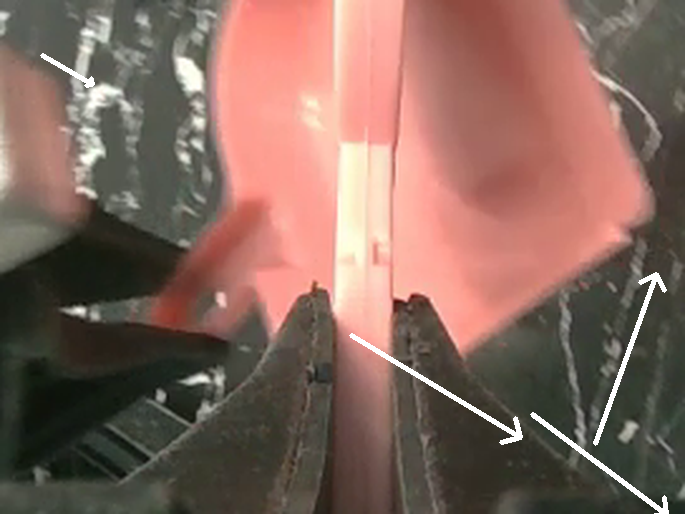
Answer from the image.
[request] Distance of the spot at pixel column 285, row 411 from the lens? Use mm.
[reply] 99 mm
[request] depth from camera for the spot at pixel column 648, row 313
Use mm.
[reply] 351 mm
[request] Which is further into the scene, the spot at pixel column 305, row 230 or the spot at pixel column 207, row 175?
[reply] the spot at pixel column 207, row 175
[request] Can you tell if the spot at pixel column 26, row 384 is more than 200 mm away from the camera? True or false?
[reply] true
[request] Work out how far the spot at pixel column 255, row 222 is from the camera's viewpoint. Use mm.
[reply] 307 mm
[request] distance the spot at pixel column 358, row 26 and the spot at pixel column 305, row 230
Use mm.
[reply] 179 mm
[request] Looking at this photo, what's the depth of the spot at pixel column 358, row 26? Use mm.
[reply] 121 mm
